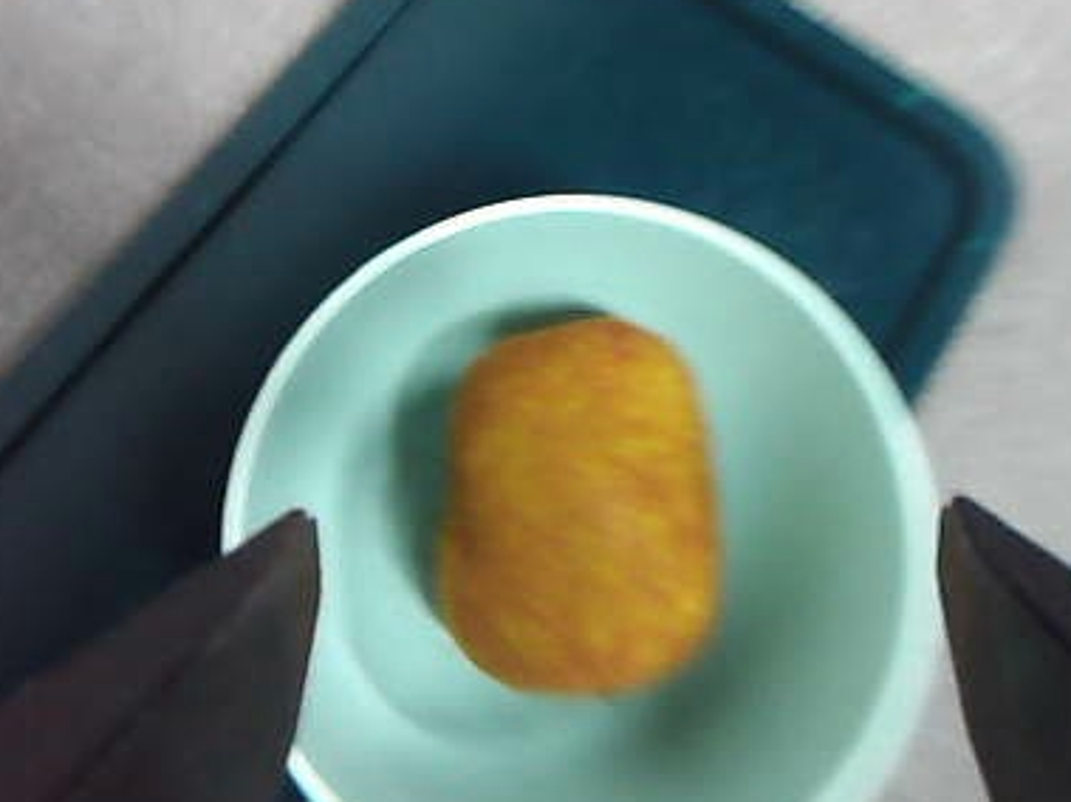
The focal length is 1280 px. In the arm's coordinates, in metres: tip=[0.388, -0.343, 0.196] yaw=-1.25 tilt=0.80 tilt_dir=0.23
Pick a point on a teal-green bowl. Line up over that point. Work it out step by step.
Teal-green bowl: pixel (829, 681)
Where the gripper would land: (581, 680)
Gap right in the image ≈ 0.044 m
Gap up in the image ≈ -0.001 m
Image right, in the arm's axes = (cos(yaw), sin(yaw)) = (cos(-1.25), sin(-1.25)) = (0.315, -0.949)
Image up, in the arm's axes = (-sin(yaw), cos(yaw)) = (0.949, 0.315)
Move = gap right × image right + gap up × image up = 0.044 × (0.315, -0.949) + (-0.001) × (0.949, 0.315) = (0.013, -0.042) m
New position = tip + move = (0.388, -0.343) + (0.013, -0.042) = (0.401, -0.385) m
Distance to move = √(0.013² + (-0.042)²) = 0.044 m
Lined up to begin with (within 0.02 m)? 0.044 ≥ 0.02, so no
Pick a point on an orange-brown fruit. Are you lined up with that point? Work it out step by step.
Orange-brown fruit: pixel (577, 506)
Where the gripper would land: (581, 680)
Gap right in the image ≈ -0.002 m
Gap up in the image ≈ 0.028 m
Image right, in the arm's axes = (cos(yaw), sin(yaw)) = (cos(-1.25), sin(-1.25)) = (0.315, -0.949)
Image up, in the arm's axes = (-sin(yaw), cos(yaw)) = (0.949, 0.315)
Move = gap right × image right + gap up × image up = -0.002 × (0.315, -0.949) + 0.028 × (0.949, 0.315) = (0.026, 0.011) m
New position = tip + move = (0.388, -0.343) + (0.026, 0.011) = (0.414, -0.332) m
Distance to move = √(0.026² + 0.011²) = 0.028 m
Lined up (within 0.02 m)? 0.028 ≥ 0.02, so no
